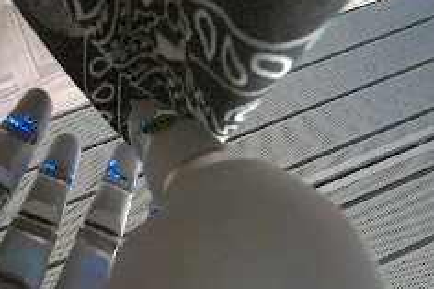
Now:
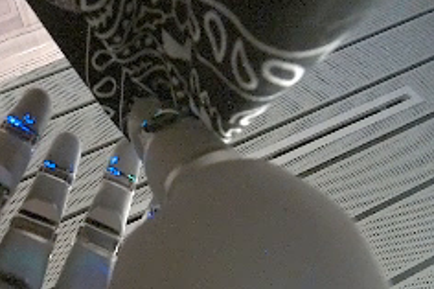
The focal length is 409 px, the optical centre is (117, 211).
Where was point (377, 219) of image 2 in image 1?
[422, 257]
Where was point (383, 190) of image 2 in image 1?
[425, 226]
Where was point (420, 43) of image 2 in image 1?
out of view
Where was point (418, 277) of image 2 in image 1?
out of view
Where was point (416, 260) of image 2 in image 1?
out of view
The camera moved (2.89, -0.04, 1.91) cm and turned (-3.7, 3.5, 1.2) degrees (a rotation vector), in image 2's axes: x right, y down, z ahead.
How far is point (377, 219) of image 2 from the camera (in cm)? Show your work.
Same point in image 1: (422, 257)
Lens distortion: small
Without the rotation = (422, 257) rotated by (3.7, -3.5, -1.2) degrees = (384, 223)
Shift in x = 384 − 377 = 7 px, too small to triangulate
Depth by eye ≈ 129.2 cm
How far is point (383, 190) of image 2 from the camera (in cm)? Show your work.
Same point in image 1: (425, 226)
Lens distortion: small
Without the rotation = (425, 226) rotated by (3.7, -3.5, -1.2) degrees = (388, 194)
Shift in x = 388 − 383 = 5 px, too small to triangulate
Depth by eye ≈ 133.5 cm
